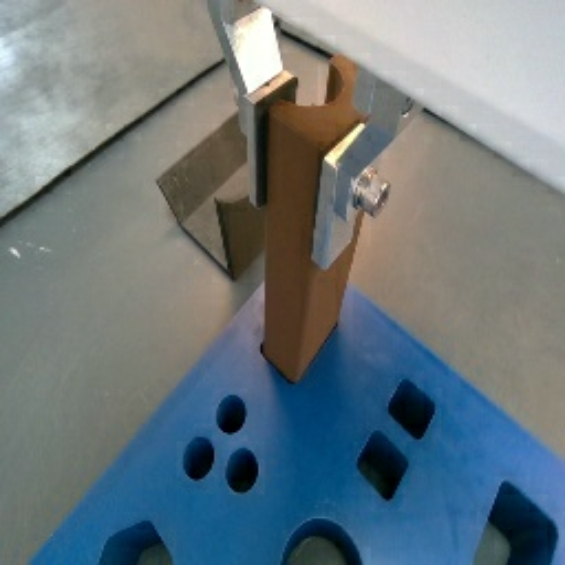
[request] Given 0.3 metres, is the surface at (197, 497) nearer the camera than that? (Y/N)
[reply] Y
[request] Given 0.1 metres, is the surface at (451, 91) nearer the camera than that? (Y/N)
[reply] Y
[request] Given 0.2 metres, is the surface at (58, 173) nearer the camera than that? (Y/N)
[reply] N
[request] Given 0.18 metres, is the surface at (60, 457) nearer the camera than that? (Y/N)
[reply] N
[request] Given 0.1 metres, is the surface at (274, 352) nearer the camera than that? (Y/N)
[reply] N
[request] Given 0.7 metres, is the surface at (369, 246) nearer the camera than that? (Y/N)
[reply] Y
